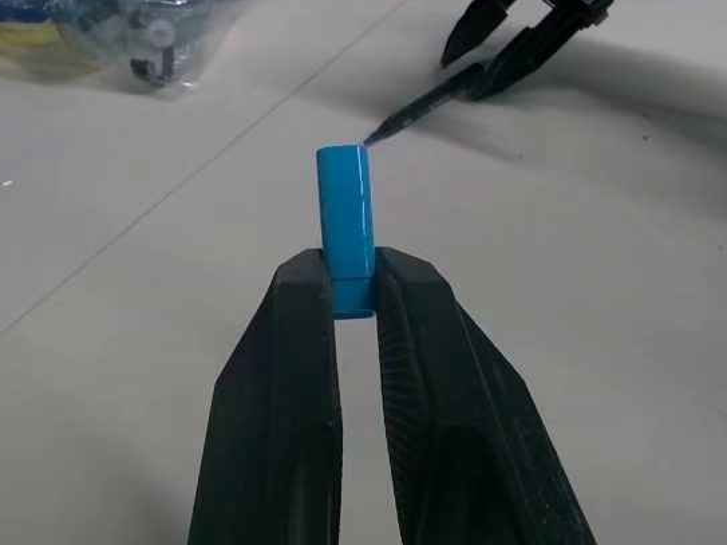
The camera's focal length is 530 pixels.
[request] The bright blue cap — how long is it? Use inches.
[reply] 1.4 inches
